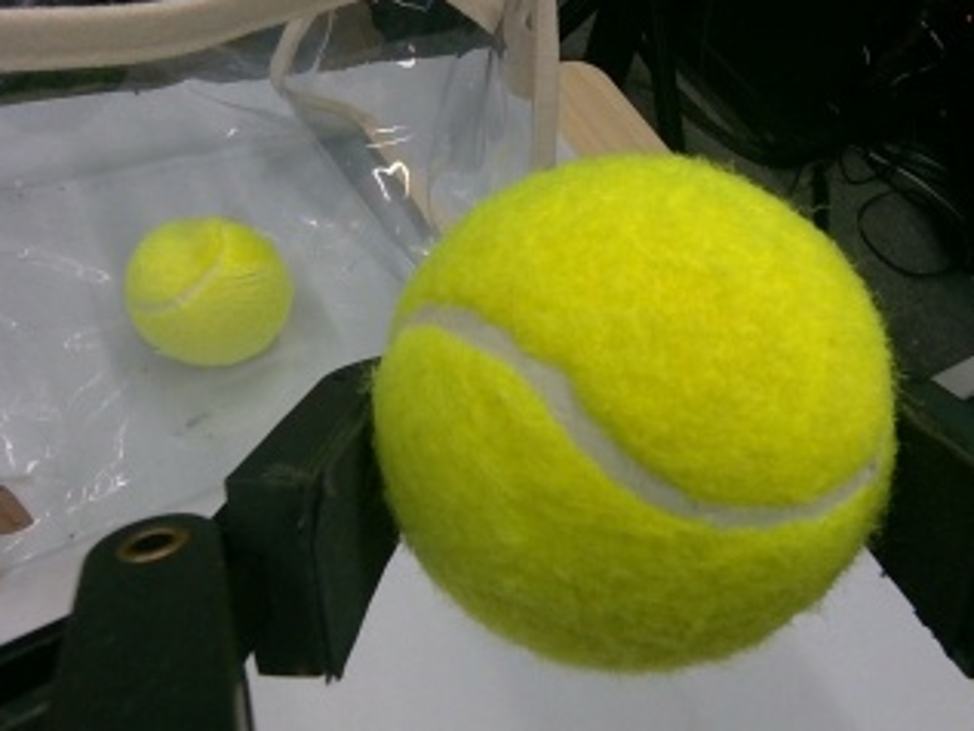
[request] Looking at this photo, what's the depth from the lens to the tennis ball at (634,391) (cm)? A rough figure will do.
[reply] about 6 cm
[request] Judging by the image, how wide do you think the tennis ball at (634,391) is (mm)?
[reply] about 57 mm
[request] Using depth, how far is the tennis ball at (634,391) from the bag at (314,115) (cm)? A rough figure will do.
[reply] about 40 cm
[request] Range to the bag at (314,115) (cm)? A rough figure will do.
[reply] about 40 cm
